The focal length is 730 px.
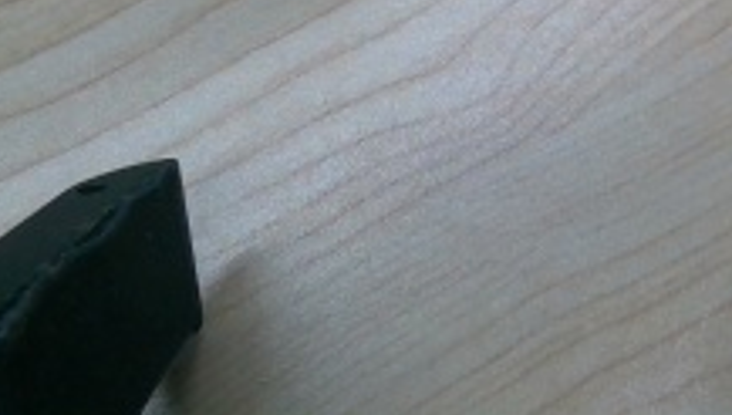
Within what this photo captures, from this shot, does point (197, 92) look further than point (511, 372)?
Yes

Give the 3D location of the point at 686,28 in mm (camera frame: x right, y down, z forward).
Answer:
(51, -29, 111)

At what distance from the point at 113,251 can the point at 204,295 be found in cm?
3.1

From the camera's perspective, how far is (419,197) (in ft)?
0.349

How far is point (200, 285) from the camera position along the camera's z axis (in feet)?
0.348

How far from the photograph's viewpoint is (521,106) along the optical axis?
11.0cm

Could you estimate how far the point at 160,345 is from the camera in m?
0.084

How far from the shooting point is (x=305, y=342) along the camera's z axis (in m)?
0.101

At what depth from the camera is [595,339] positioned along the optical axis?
0.310 feet

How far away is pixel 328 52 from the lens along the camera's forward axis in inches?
4.64

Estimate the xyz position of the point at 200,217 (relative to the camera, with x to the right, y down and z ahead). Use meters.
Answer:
(-0.023, 0.001, 0.110)

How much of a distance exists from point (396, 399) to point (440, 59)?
5.2 cm

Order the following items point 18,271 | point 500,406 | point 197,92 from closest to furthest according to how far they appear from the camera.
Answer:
point 18,271 < point 500,406 < point 197,92

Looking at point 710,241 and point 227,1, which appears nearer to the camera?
point 710,241

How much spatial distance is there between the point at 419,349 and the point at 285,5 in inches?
2.39

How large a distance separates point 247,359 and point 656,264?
0.187 feet

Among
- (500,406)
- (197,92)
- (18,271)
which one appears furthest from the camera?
(197,92)

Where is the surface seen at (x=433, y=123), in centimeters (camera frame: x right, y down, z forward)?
(1.1, -1.3, 11.1)

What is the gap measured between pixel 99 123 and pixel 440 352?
2.48 inches

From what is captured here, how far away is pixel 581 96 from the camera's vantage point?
10.9 cm

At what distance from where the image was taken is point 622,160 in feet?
0.340

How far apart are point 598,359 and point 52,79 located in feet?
0.306

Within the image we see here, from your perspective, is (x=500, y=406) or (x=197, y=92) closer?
(x=500, y=406)
